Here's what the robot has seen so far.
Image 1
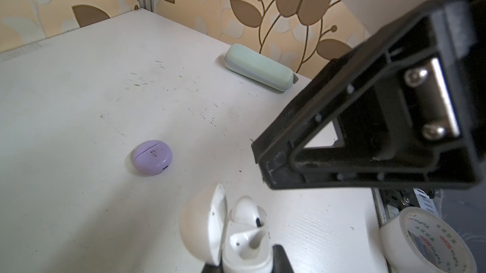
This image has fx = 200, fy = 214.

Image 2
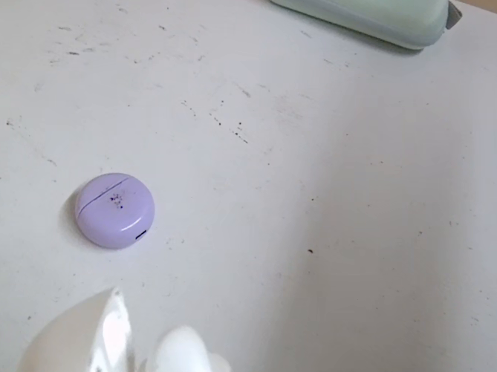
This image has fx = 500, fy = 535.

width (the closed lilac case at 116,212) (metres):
0.049
